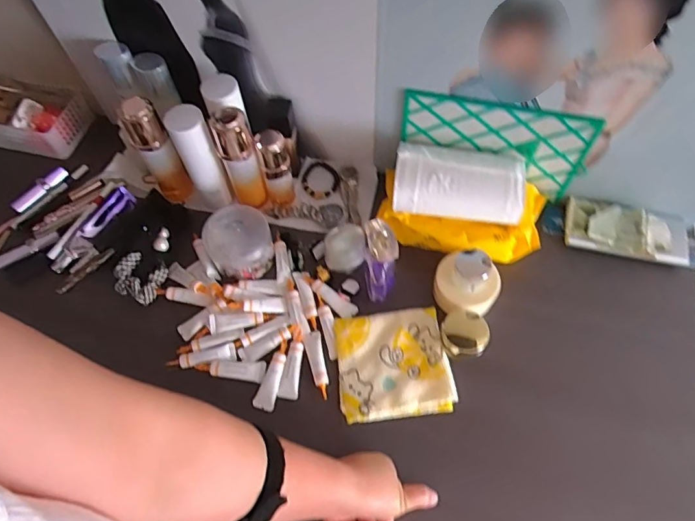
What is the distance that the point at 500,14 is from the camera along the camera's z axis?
1.591 ft

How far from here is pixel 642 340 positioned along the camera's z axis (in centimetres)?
60.4

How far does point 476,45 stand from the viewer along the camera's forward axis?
0.521 m

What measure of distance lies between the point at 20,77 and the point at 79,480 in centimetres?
76.5

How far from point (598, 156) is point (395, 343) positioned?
334 millimetres

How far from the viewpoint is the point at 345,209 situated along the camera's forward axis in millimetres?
704

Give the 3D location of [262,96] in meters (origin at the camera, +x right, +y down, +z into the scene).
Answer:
(-0.113, -0.220, 0.655)

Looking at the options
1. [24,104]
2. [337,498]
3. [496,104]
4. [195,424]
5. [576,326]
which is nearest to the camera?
[195,424]

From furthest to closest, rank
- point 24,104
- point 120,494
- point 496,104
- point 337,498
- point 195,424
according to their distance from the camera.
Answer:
point 24,104 > point 496,104 > point 337,498 > point 195,424 > point 120,494

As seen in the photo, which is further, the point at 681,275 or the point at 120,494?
the point at 681,275

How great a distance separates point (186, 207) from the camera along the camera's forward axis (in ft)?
2.359

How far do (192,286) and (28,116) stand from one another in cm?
39.6

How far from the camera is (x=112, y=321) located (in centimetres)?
61.9

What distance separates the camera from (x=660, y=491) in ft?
1.801

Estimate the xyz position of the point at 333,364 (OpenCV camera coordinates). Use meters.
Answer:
(-0.017, 0.127, 0.596)

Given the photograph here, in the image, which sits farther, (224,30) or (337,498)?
(224,30)

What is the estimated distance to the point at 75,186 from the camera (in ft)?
2.458

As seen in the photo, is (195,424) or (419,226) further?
(419,226)

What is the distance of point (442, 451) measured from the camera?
0.572 m

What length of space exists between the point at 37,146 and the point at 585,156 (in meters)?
0.796

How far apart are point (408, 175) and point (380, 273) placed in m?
0.126

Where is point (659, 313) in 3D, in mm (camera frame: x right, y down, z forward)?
(386, 66, 609)

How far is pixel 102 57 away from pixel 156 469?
560 millimetres
